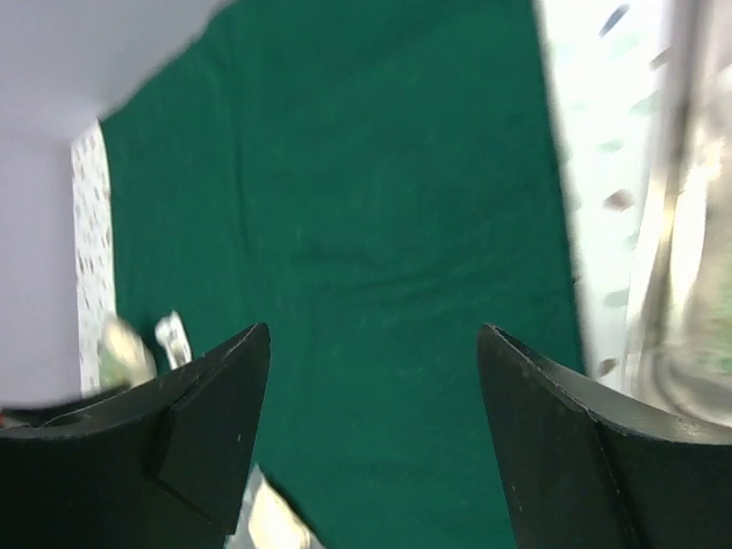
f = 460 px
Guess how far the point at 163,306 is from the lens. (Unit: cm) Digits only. 53.0
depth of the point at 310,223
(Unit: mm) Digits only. 370
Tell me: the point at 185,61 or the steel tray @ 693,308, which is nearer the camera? steel tray @ 693,308
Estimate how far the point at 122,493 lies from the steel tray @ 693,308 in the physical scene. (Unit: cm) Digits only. 23.2
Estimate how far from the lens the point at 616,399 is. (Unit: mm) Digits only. 85
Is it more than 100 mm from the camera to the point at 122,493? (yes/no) No
